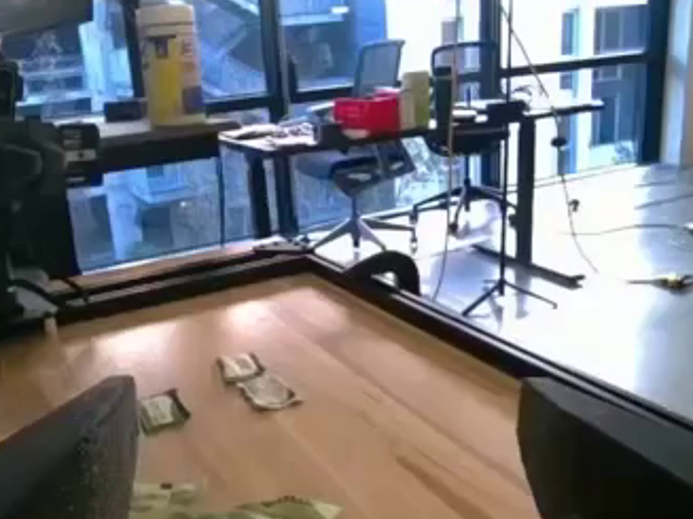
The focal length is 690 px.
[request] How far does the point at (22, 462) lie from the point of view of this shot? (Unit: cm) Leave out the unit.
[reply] 7.2
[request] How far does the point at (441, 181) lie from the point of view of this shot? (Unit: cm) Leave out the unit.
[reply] 377.2
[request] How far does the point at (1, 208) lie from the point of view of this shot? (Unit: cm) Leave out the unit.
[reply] 65.0
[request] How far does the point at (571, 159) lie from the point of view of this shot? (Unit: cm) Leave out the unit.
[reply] 469.6
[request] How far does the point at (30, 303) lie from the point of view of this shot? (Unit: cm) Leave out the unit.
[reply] 71.8
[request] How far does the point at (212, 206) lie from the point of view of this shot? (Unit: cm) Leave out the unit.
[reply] 329.6
